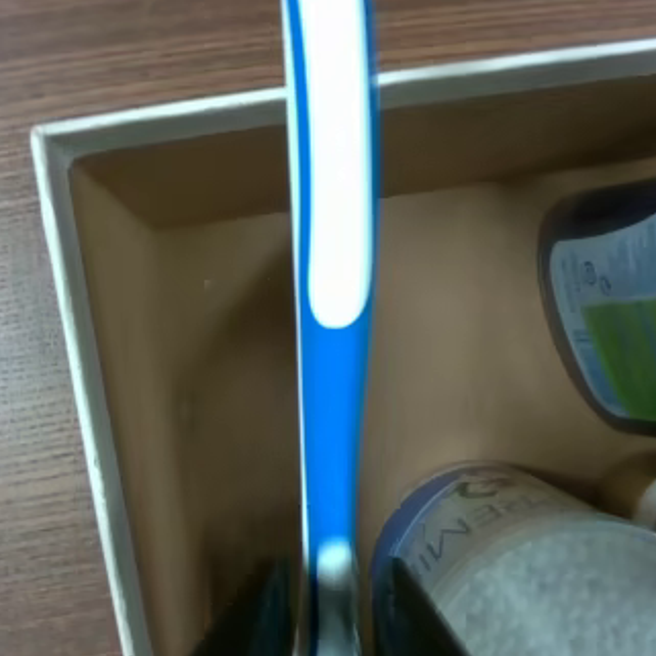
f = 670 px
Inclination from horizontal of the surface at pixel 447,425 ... 1 degree
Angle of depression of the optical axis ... 86 degrees
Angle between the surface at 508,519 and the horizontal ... 88 degrees
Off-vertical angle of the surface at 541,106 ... 1 degree
